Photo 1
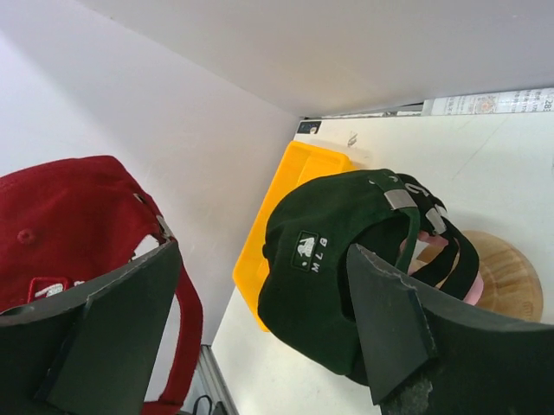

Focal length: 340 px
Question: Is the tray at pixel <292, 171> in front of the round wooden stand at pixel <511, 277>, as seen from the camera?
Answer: no

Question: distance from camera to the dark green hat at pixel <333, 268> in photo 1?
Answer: around 25.7 cm

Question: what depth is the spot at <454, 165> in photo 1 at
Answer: around 48.1 cm

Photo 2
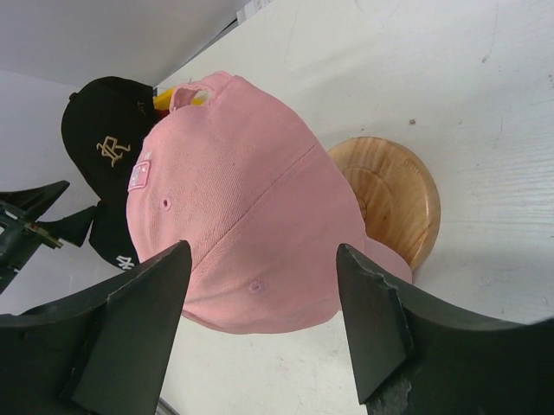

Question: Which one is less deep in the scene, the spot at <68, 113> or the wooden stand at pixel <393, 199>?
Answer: the wooden stand at pixel <393, 199>

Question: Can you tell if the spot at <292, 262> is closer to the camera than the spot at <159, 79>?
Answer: yes

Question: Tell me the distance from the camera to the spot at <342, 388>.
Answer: around 38.1 cm

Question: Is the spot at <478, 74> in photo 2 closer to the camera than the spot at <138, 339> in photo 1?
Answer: no

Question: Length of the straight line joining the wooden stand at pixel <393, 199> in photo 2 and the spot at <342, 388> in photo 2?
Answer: around 22.6 cm

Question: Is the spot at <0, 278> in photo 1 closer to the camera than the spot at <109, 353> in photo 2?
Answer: no

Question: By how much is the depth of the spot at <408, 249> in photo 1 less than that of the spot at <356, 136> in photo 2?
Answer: 12.5 cm

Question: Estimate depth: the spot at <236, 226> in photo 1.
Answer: around 98.2 cm

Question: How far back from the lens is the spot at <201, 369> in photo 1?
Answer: around 99.2 cm

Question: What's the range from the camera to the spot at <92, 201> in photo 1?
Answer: around 20.3 cm

